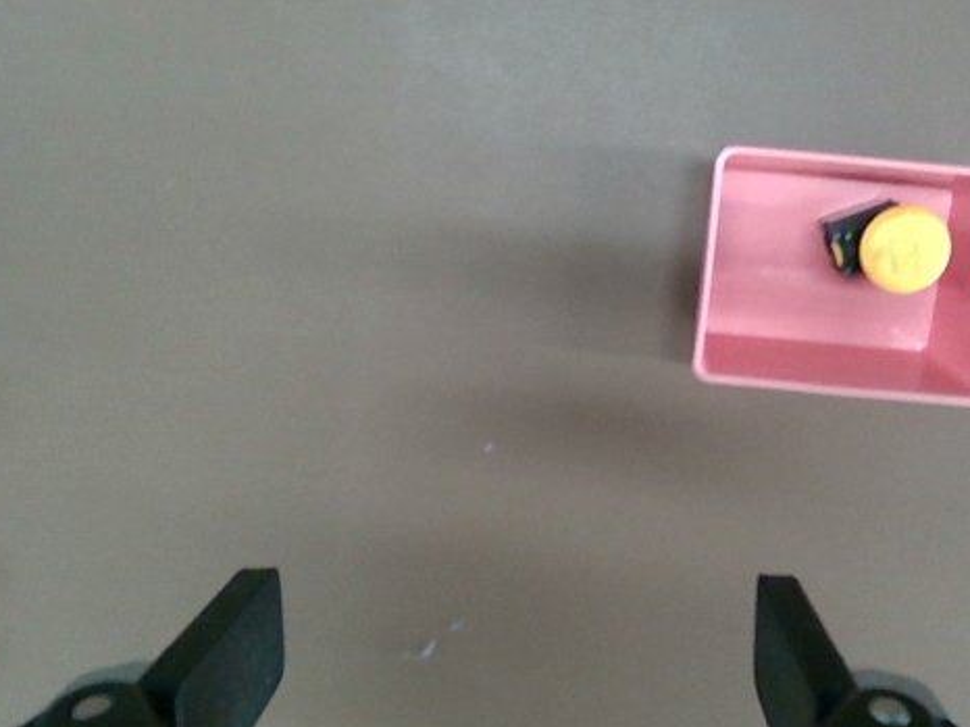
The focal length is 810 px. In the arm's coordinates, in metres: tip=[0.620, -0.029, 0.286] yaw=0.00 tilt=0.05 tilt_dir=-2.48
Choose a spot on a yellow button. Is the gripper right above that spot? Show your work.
Yellow button: pixel (904, 244)
Spot straight below the gripper: (577, 331)
Offset right in the image: about 0.147 m
Offset up in the image: about 0.054 m
Image right, in the arm's axes = (cos(yaw), sin(yaw)) = (cos(0.00), sin(0.00)) = (1.000, 0.000)
Image up, in the arm's axes = (-sin(yaw), cos(yaw)) = (0.000, 1.000)
Move = offset right * image right + offset up * image up = 0.147 * (1.000, 0.000) + 0.054 * (0.000, 1.000) = (0.147, 0.054) m
Goal = tip + move = (0.620, -0.029) + (0.147, 0.054) = (0.767, 0.025) m
Length of the move = sqrt(0.147^2 + 0.054^2) = 0.157 m
Lined up (within 0.02 m)? 0.157 >= 0.02, so no
